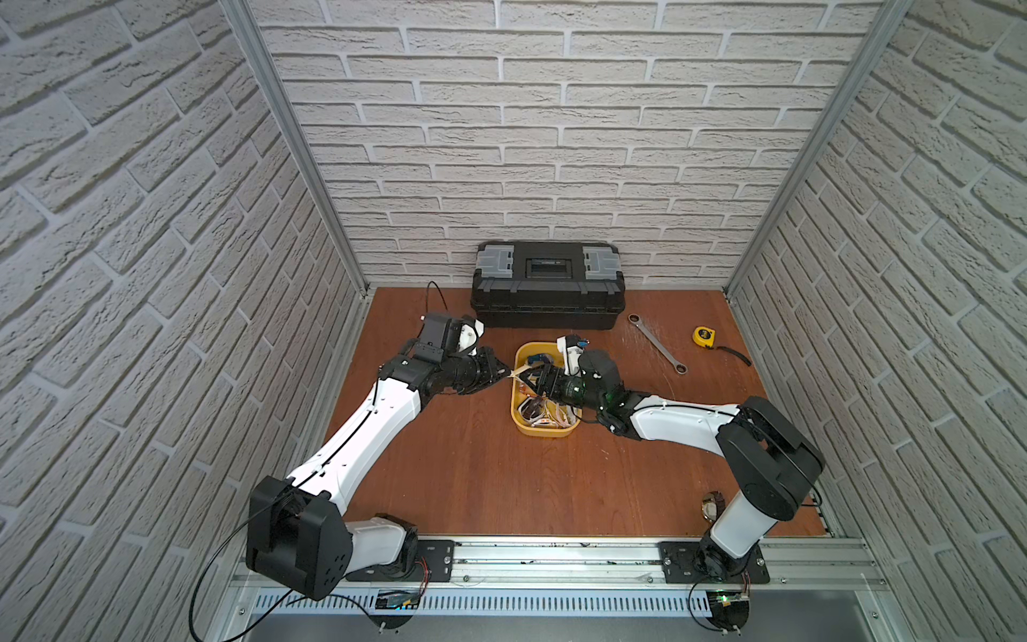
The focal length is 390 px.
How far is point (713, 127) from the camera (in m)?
0.889
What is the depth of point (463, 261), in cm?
119.6
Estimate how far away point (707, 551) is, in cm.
66.9
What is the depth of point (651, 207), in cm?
106.2
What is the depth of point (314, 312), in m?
1.007
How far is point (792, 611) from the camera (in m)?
0.723
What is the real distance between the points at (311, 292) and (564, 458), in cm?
75.3
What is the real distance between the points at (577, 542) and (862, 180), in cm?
93.3
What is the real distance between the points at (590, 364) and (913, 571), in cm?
67.6
